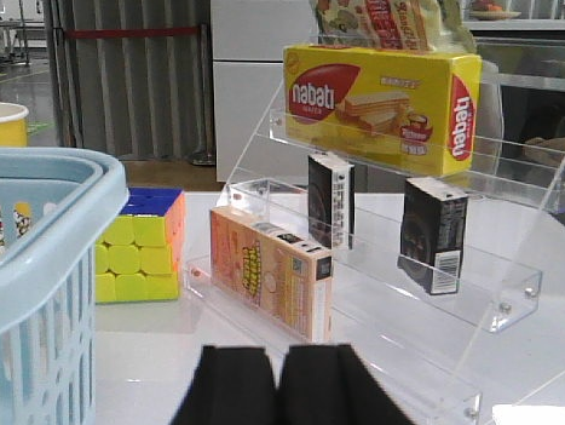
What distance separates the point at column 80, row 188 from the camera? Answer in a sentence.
The estimated depth of the point at column 80, row 188 from the camera is 30.9cm.
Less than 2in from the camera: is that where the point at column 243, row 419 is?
nope
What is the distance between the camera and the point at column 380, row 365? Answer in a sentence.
The point at column 380, row 365 is at a depth of 48.2cm.
